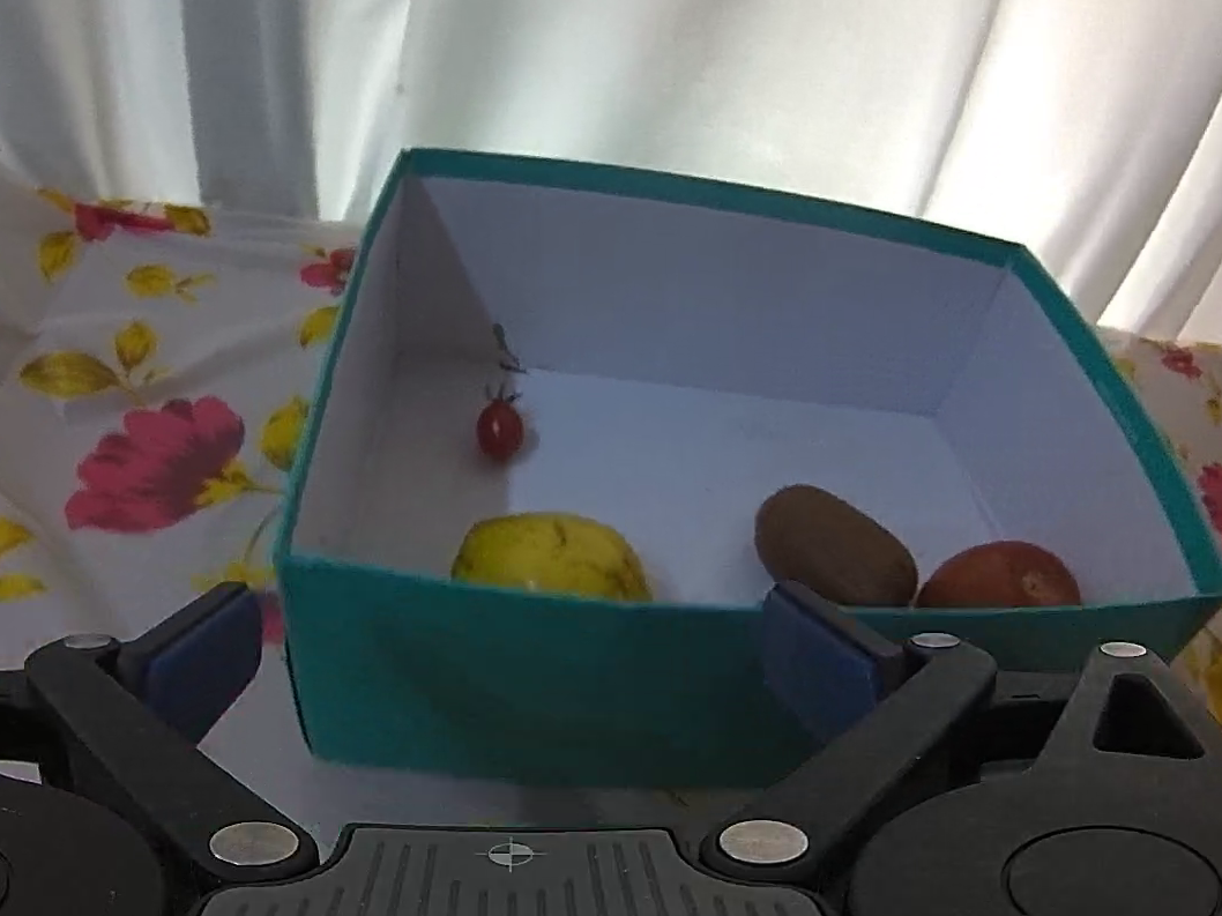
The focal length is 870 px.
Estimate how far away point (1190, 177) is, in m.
0.413
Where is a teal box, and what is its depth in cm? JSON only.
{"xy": [713, 348], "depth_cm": 39.2}
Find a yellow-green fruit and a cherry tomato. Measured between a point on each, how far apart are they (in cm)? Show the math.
Yellow-green fruit: at (534, 551), depth ≈ 25.4 cm
Cherry tomato: at (501, 426), depth ≈ 35.8 cm
Offset across the image ≈ 3.4 cm
Depth offset = 35.8 - 25.4 = 10.4 cm
Distance = sqrt(offset across the image^2 + depth offset^2) = sqrt(3.4^2 + 10.4^2) = 10.9 cm
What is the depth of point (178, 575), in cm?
29.8
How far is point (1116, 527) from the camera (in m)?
0.262
